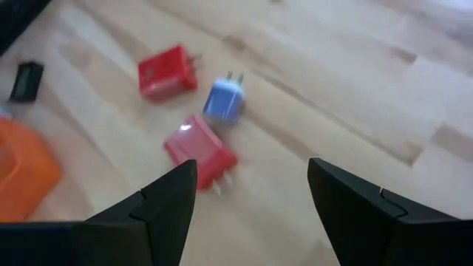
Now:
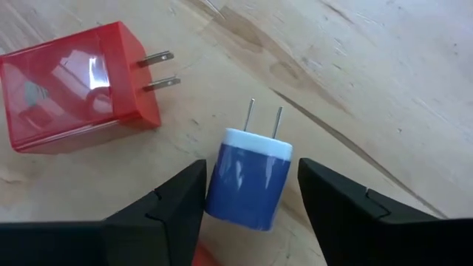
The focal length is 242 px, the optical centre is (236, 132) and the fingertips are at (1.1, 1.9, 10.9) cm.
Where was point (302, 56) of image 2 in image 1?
[263, 51]
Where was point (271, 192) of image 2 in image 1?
[232, 108]
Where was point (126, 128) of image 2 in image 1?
[182, 89]
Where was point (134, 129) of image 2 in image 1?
[185, 88]
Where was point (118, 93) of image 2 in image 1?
[179, 72]
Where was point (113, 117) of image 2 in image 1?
[177, 81]
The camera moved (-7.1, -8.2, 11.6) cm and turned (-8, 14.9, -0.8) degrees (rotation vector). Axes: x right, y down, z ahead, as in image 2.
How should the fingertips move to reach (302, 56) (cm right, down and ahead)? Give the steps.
In image 1: (263, 51)
Lens distortion: small
With the camera's turn undone = (263, 51) rotated by (8, -14.9, 0.8) degrees = (201, 11)
Disparity in x = 201 - 302 = -101 px
Pixels from centre = 201 - 236 = -35 px
Depth = (focal length * move right - pixels from centre * move ahead) / disparity = (242 * (-7.1) - (-35) * 11.6) / (-101) = (-1718.2 - (-406)) / (-101) = -1312.2 / (-101) = 13.0 cm
Right of the camera = (x - centre x) * depth / focal length = (302 - 236) * 13.0 / 242 = 3.5 cm
Down from the camera = (y - centre y) * depth / focal length = (56 - 132) * 13.0 / 242 = -4.1 cm
Offset = (right, down, depth) - fingertips = (3.5, -4.1, 13.0) - (1.1, 1.9, 10.9) = (2.4, -6.0, 2.1) cm
Between the fingers? no
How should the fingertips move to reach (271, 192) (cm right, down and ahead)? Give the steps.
In image 1: (232, 108)
Lens distortion: small
With the camera's turn undone = (232, 108) rotated by (8, -14.9, 0.8) degrees = (167, 71)
Disparity in y = 71 - 192 = -121 px
Pixels from centre = 71 - 132 = -61 px
Depth = (focal length * move down - pixels from centre * move ahead) / disparity = (242 * (-8.2) - (-61) * 11.6) / (-121) = (-1984.4 - (-707.6)) / (-121) = -1276.8 / (-121) = 10.6 cm
Right of the camera = (x - centre x) * depth / focal length = (271 - 236) * 10.6 / 242 = 1.5 cm
Down from the camera = (y - centre y) * depth / focal length = (192 - 132) * 10.6 / 242 = 2.6 cm
Offset = (right, down, depth) - fingertips = (1.5, 2.6, 10.6) - (1.1, 1.9, 10.9) = (0.4, 0.7, -0.3) cm
Between the fingers? yes
